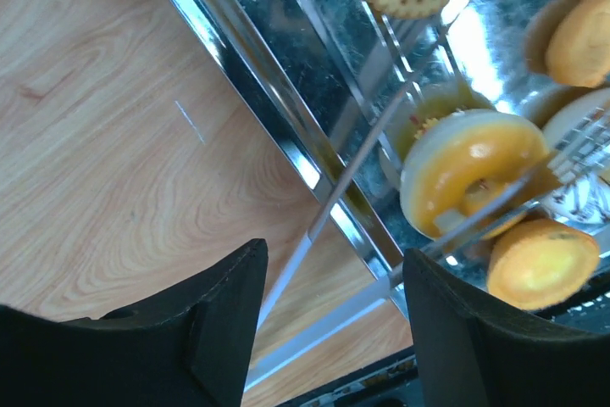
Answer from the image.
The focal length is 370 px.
Does the orange donut at pixel 453,153 sit on the left-hand side of the gripper in this picture? True or false? false
What is the remaining forward travel for the fingers to reach the orange donut at pixel 453,153, in centimetres? ~3.4 cm
